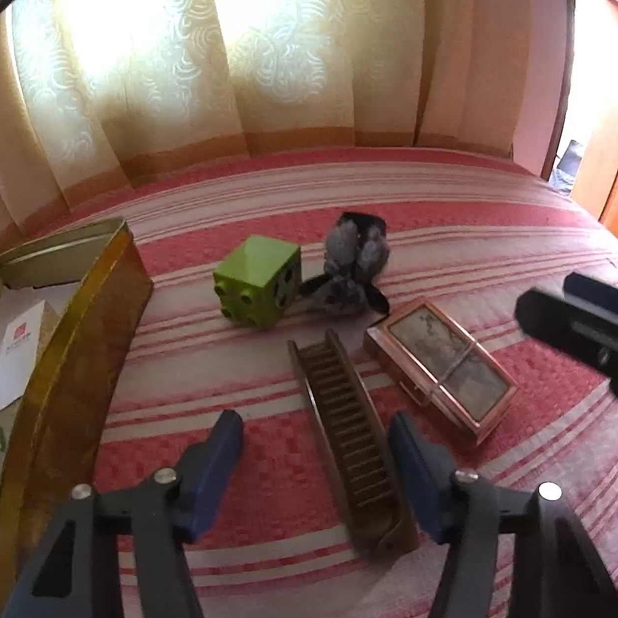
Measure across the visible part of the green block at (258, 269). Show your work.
Physical size ≈ 4.8 cm
Edges: (244, 323), (267, 237)
Size in pixels = sqrt((267 - 244)^2 + (323 - 237)^2) = 89 px
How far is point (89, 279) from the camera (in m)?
0.112
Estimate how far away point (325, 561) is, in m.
0.089
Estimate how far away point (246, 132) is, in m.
0.314
